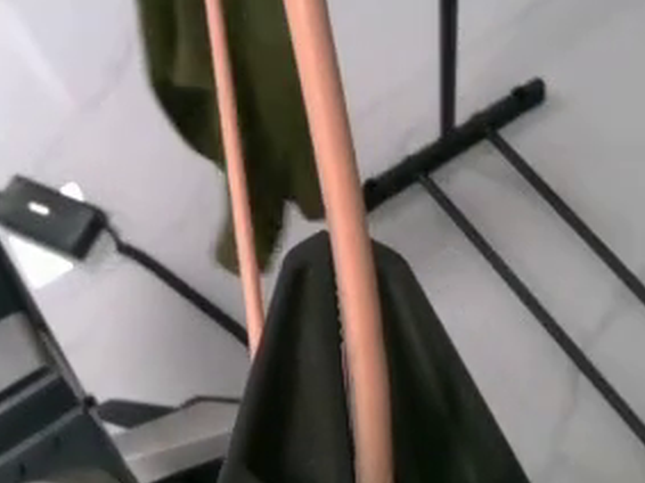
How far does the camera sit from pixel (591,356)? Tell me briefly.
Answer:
1.13 metres, roughly.
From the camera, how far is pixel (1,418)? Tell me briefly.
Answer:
0.48 metres, roughly.
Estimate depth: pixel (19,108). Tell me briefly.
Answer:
1.49 metres.
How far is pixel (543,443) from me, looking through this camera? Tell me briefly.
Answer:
I'd estimate 1.08 metres.
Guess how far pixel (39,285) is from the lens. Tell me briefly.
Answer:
About 1.30 metres from the camera.
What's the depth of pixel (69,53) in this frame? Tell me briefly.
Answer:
1.54 metres or so.
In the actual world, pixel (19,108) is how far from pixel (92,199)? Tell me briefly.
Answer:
They're about 0.30 metres apart.
